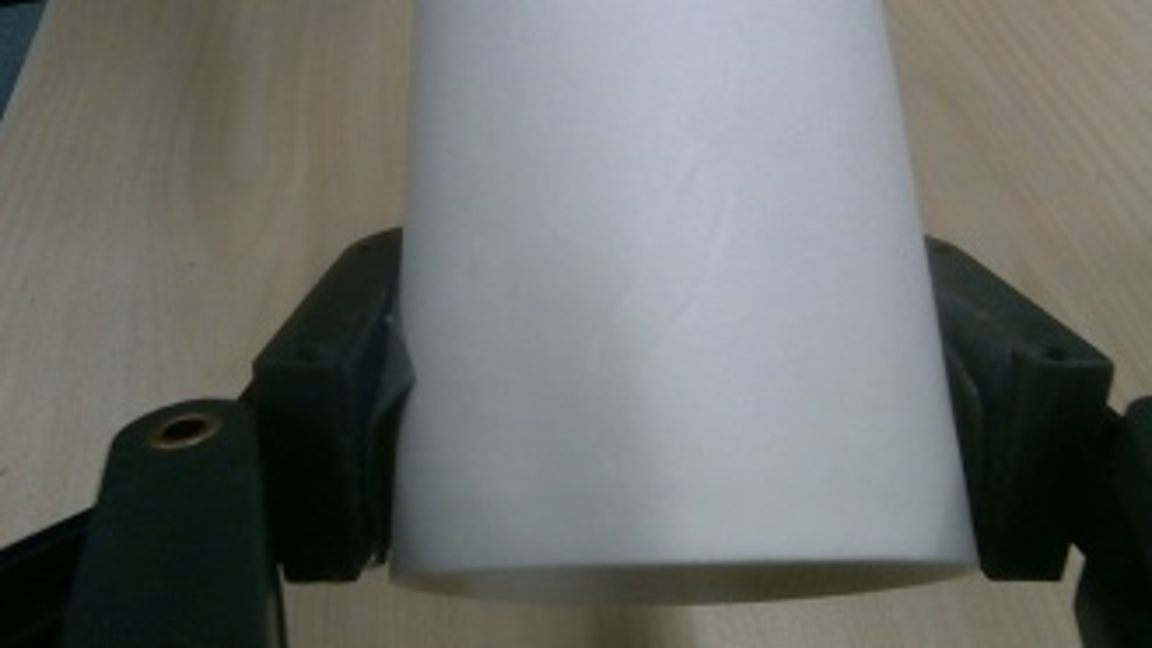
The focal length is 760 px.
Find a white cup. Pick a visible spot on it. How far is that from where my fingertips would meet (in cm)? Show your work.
Where the fingertips would meet: pixel (636, 272), depth ~ 11.2 cm
White cup: pixel (677, 190), depth ~ 6.7 cm
Ahead = object depth - fingertip depth = 6.7 - 11.2 = -4.5 cm
Right of the fingertips ~ 0.0 cm
Down from the fingertips ~ -1.0 cm
Straight-line distance = sqrt(ahead**2 + right**2 + down**2) = sqrt((-4.5)**2 + 0.0**2 + (-1.0)**2) = 4.6 cm
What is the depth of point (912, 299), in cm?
7.2
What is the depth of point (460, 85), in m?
0.077
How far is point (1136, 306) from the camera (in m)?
0.194
